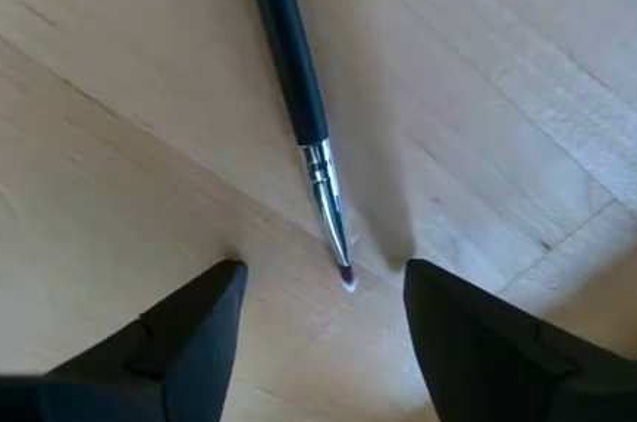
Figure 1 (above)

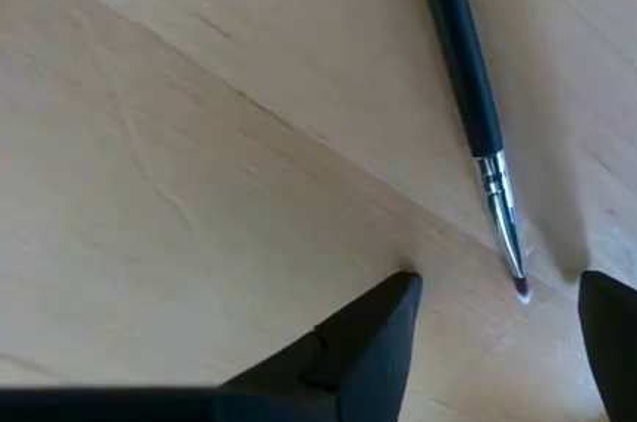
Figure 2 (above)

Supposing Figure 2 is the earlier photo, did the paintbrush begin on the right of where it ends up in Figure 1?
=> Yes
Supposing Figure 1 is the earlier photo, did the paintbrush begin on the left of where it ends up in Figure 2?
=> Yes
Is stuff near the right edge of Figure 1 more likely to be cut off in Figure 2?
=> Yes
